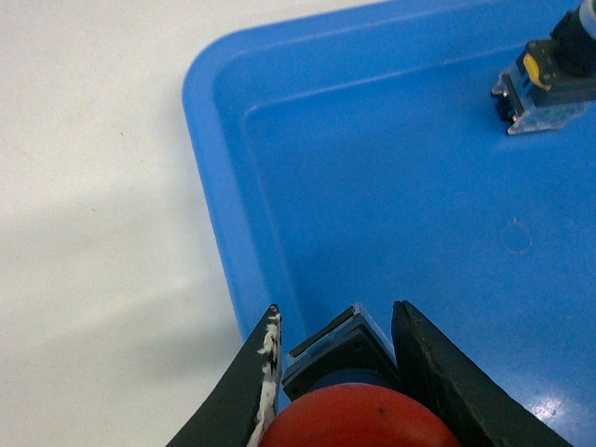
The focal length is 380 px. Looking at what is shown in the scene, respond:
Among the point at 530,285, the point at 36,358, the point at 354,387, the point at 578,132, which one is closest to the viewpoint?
the point at 354,387

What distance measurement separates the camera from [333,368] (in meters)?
0.102

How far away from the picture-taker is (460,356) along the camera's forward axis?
3.04 inches

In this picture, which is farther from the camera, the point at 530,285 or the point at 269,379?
the point at 530,285

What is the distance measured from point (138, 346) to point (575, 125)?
0.801ft

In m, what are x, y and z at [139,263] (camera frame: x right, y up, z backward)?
(-0.075, -0.013, -0.168)

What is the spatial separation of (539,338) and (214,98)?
0.586 ft

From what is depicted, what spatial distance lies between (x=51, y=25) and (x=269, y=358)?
23.5 cm

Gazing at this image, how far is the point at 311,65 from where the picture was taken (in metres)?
0.186

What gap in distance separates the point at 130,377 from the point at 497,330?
15.7 cm

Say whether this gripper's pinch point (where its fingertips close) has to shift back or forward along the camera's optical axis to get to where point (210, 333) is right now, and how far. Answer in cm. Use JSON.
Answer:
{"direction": "forward", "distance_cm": 6.0}

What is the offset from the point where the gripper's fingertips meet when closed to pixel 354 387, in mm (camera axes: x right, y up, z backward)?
(0, -4, 34)

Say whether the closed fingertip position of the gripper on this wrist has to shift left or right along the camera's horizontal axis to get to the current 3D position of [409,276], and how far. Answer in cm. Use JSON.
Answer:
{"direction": "right", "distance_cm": 3.7}

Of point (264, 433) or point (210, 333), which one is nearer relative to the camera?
point (264, 433)

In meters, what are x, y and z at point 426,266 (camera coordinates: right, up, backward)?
(0.054, -0.015, -0.173)

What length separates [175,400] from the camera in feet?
0.499

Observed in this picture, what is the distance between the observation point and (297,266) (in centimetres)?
16.9

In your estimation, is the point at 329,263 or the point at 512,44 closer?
the point at 329,263

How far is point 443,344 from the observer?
0.263 feet

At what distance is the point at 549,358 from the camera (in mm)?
164

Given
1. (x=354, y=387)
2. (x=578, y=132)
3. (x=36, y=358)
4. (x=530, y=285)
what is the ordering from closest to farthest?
(x=354, y=387) < (x=36, y=358) < (x=530, y=285) < (x=578, y=132)

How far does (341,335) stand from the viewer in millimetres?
101

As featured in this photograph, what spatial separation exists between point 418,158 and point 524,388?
11.4 cm

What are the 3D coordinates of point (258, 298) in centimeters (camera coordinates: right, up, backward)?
(-1.8, -2.3, -13.6)

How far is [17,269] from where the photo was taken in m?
0.164

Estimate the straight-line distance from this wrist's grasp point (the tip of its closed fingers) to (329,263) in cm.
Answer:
7.1

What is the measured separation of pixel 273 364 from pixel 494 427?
1.63 inches
